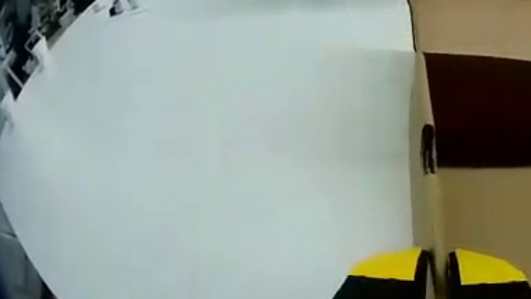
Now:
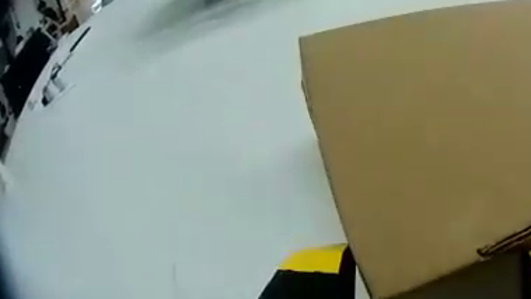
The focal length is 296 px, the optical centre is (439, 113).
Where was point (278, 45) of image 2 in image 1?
[371, 44]
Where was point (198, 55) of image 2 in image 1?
[287, 26]
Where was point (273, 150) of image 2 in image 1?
[347, 145]
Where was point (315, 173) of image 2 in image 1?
[384, 180]
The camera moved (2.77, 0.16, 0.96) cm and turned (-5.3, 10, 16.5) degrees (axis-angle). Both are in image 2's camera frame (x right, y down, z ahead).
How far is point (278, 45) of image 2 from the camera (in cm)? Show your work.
Match in image 1: (371, 44)
Lens distortion: too large to triangulate
Depth by eye ≈ 30.9 cm
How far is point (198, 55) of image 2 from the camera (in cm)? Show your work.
Match in image 1: (287, 26)
Lens distortion: too large to triangulate
Depth by eye ≈ 29.2 cm
